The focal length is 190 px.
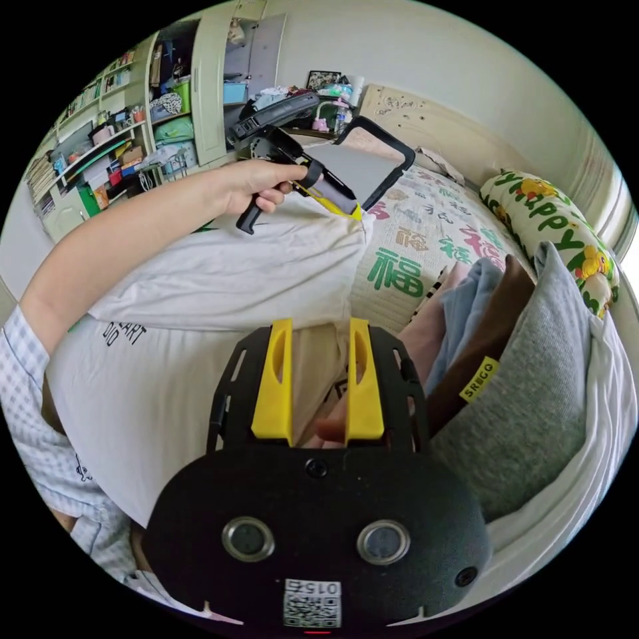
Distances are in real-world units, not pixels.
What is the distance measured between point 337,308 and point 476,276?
162mm

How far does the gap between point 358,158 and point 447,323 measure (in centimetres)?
95.1

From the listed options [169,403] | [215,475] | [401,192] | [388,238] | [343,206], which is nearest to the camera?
[215,475]

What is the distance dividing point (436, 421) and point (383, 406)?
0.166 ft

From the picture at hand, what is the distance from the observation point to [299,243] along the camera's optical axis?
267 mm

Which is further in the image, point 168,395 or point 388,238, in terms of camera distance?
point 388,238

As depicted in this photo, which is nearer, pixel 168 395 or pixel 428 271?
pixel 168 395

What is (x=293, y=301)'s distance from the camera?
212 mm

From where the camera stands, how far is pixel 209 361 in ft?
0.552

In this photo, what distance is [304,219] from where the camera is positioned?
30.0cm

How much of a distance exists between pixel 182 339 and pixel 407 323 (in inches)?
10.92

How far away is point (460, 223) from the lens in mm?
466

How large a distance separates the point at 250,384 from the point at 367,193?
0.536m

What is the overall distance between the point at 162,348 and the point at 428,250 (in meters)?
0.467

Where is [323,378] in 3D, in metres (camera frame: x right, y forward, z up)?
(0.003, 0.188, -0.056)

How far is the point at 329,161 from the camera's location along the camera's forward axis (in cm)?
57.4

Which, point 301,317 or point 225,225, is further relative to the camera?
point 225,225

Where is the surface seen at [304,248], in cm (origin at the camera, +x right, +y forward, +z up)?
(-2.4, 26.2, 11.0)

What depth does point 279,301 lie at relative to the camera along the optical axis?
0.210 meters

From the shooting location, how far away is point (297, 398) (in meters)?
0.175

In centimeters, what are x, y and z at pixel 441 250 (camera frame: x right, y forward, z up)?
(26.4, 34.1, 15.9)

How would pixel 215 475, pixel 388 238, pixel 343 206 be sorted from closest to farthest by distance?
pixel 215 475 → pixel 343 206 → pixel 388 238

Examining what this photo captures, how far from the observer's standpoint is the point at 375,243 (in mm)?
316
